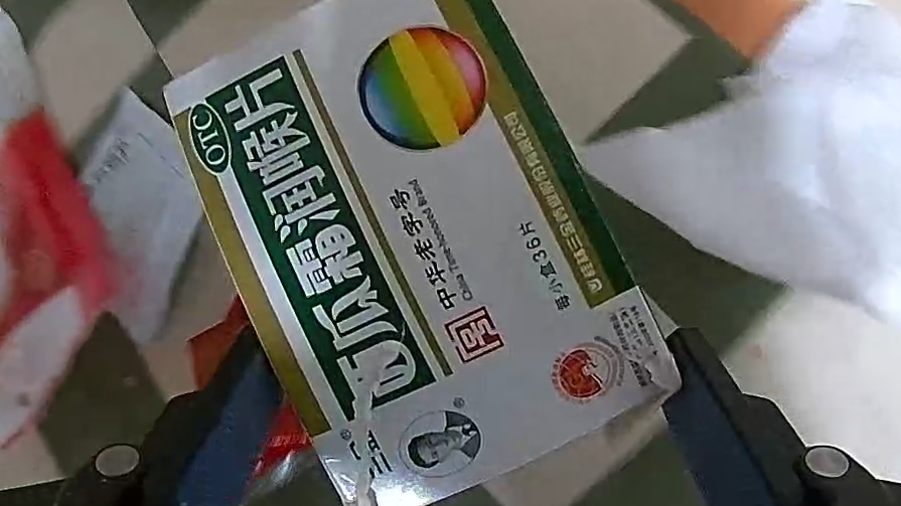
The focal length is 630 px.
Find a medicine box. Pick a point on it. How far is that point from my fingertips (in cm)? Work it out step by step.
Where the fingertips would meet: at (473, 346), depth ≈ 12.9 cm
Medicine box: at (421, 229), depth ≈ 11.2 cm
Ahead = object depth − fingertip depth = 11.2 − 12.9 = -1.7 cm
Right of the fingertips ≈ -1.0 cm
Down from the fingertips ≈ -2.6 cm
Total distance = √(ahead² + right² + down²) = √((-1.7)² + (-1.0)² + (-2.6)²) = 3.3 cm
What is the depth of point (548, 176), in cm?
11.4
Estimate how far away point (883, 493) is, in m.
0.064
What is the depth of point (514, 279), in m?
0.111
